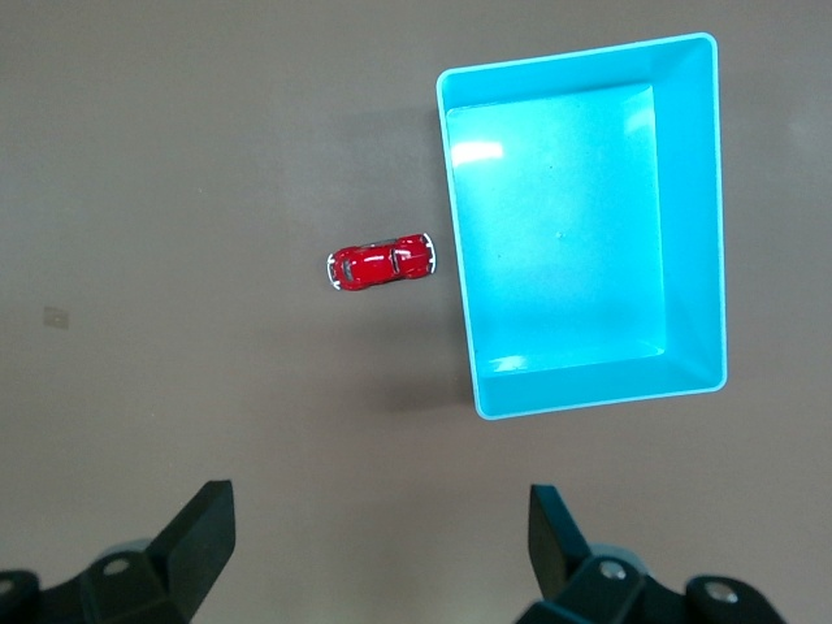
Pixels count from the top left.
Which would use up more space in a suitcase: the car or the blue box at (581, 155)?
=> The blue box.
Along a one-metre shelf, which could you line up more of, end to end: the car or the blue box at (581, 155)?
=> The car.
